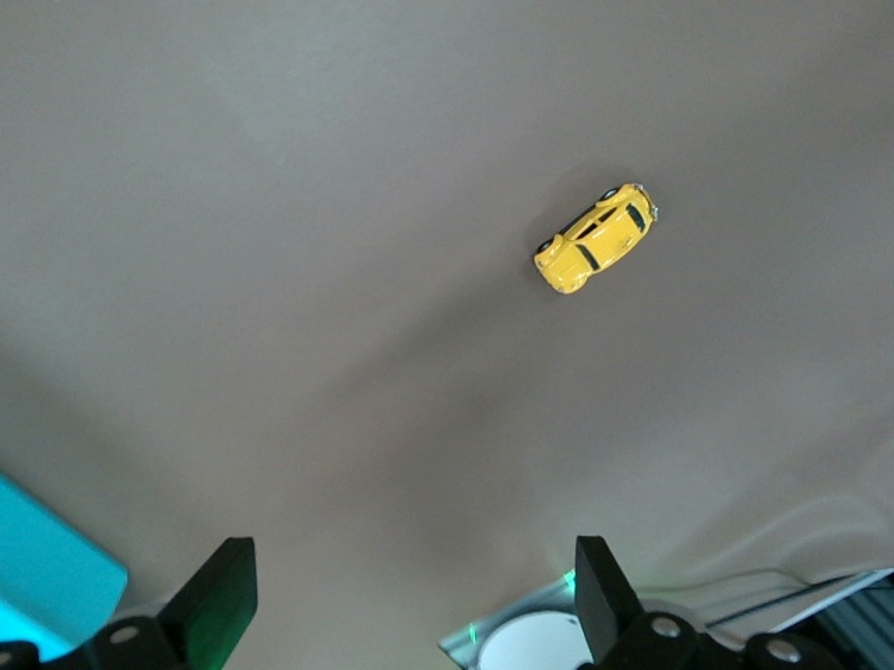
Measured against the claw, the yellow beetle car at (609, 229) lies right.
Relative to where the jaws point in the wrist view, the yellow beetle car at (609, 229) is 128 mm up.
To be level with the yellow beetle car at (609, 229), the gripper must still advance 287 mm.
